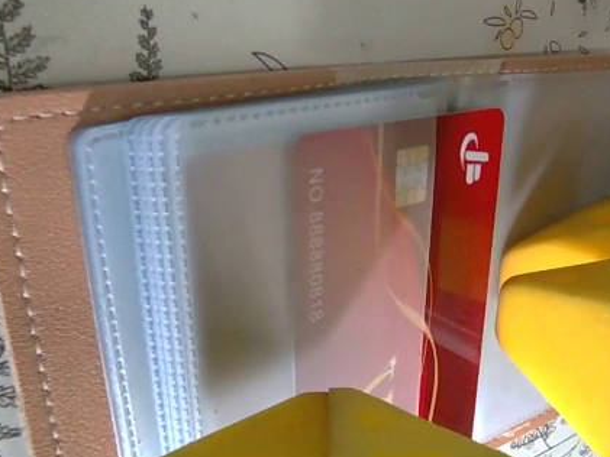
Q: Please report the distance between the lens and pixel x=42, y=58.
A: 3.0 inches.
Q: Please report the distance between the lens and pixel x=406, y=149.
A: 4.1 inches.
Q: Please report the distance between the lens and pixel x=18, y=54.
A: 2.9 inches.
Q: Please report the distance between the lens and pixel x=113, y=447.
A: 3.5 inches.
